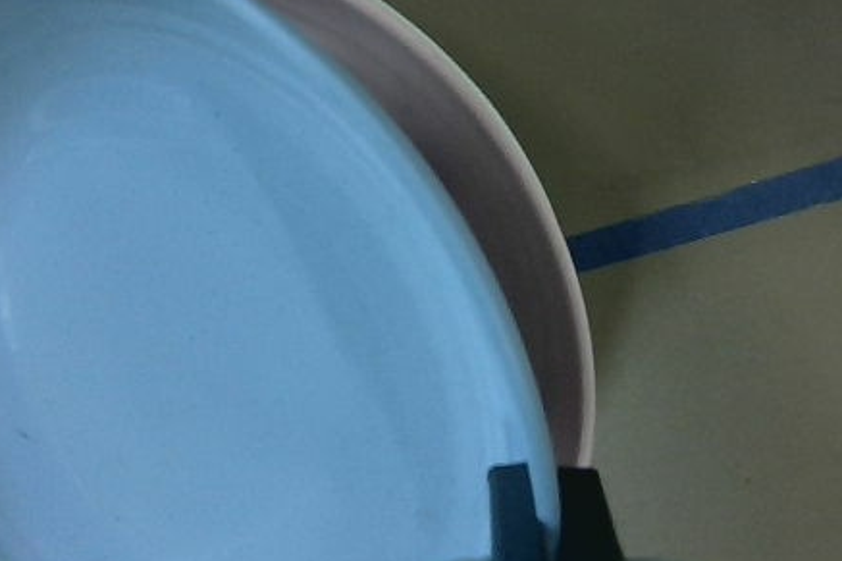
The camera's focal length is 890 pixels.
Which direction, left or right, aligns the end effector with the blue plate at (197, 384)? Left.
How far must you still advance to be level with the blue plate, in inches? 2.3 inches.
